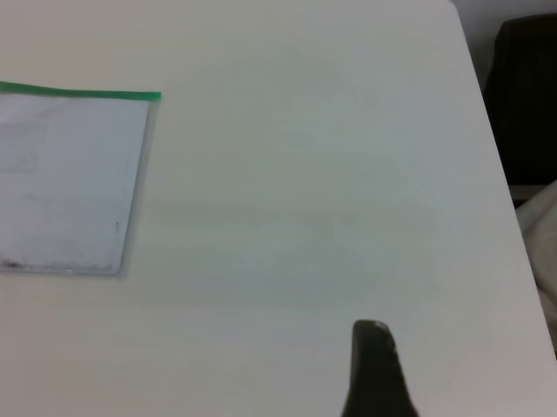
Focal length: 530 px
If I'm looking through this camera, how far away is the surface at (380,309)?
19.5 inches
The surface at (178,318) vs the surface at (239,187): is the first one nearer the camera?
yes
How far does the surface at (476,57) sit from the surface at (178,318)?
28.9 inches
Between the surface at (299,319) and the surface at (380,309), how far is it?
3.0 inches
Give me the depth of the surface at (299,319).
19.1 inches
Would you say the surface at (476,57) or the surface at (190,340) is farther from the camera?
the surface at (476,57)
